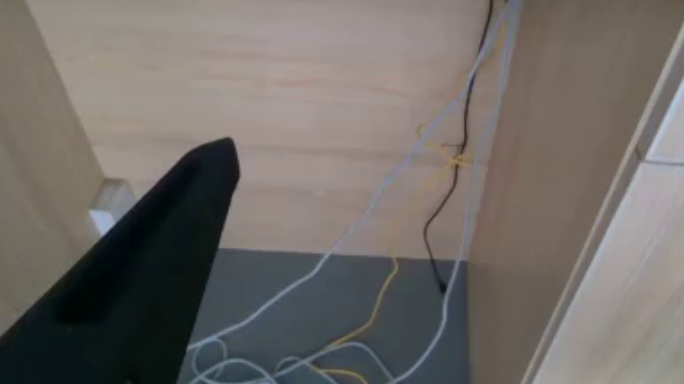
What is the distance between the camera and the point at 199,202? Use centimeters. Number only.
11.7
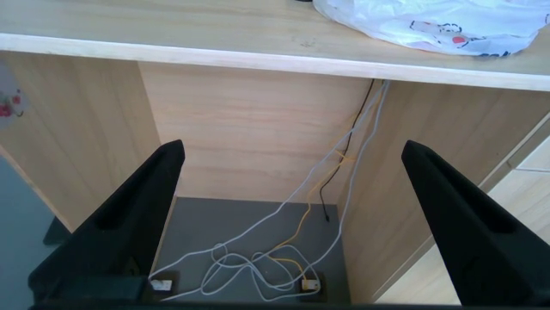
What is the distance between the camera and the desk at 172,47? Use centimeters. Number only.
28.4
